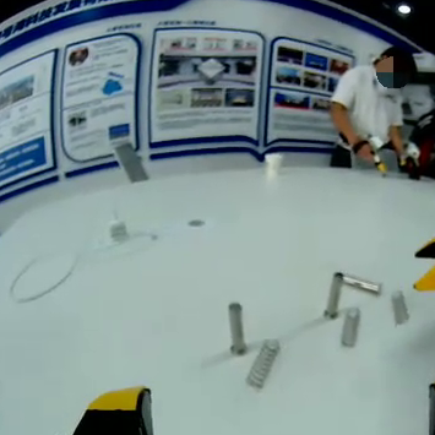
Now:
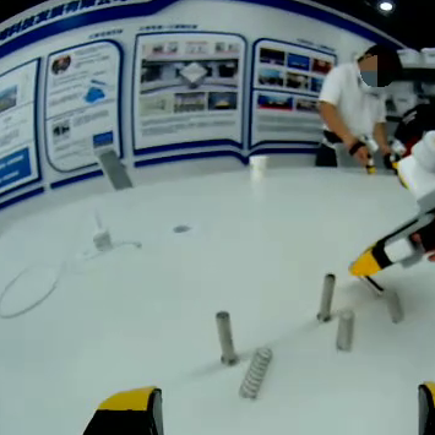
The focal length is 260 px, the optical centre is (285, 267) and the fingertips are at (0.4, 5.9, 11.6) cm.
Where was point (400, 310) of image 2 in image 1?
[405, 312]
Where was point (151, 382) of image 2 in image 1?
[148, 378]
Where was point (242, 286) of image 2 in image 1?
[253, 280]
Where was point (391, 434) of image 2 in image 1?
[393, 430]
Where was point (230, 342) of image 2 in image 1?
[241, 333]
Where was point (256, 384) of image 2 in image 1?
[263, 374]
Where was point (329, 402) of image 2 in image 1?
[332, 395]
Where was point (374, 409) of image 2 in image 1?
[376, 405]
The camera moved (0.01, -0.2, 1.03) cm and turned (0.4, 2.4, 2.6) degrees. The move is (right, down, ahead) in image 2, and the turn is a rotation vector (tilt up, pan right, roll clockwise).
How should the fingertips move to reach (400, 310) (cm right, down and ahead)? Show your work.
Match in image 1: (405, 312)
Lens distortion: too large to triangulate
Depth by eye ≈ 29.7 cm
Right of the camera ≈ 14.1 cm
Down from the camera ≈ 5.4 cm
From the fingertips = (right, down, depth) - fingertips = (14.1, 5.4, 29.7) - (0.4, 5.9, 11.6) = (13.7, -0.5, 18.1) cm
If I closed now, would that point be between the fingertips? no
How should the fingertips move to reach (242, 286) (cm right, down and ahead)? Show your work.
Match in image 1: (253, 280)
Lens distortion: small
With the camera's turn undone = (253, 280) rotated by (-0.4, -2.4, -2.6) degrees = (243, 284)
Shift in y = 284 - 286 = -2 px, too small to triangulate
Depth by eye ≈ 34.5 cm
Right of the camera ≈ -5.9 cm
Down from the camera ≈ 2.5 cm
From the fingertips = (right, down, depth) - fingertips = (-5.9, 2.5, 34.5) - (0.4, 5.9, 11.6) = (-6.3, -3.4, 22.9) cm
If I closed now, would that point be between the fingertips? no
